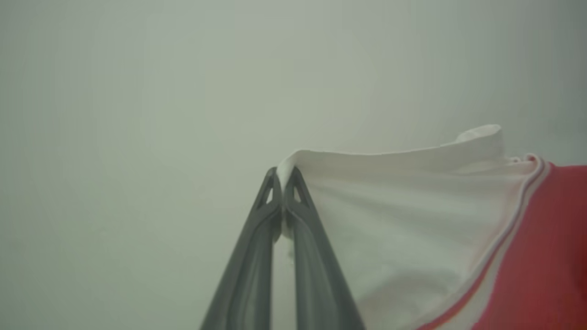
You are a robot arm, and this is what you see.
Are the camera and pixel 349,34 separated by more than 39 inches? nope
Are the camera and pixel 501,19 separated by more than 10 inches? yep
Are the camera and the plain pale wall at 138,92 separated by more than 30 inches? nope
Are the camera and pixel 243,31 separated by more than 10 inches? yep
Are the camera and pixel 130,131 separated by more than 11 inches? yep
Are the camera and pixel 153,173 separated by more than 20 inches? nope
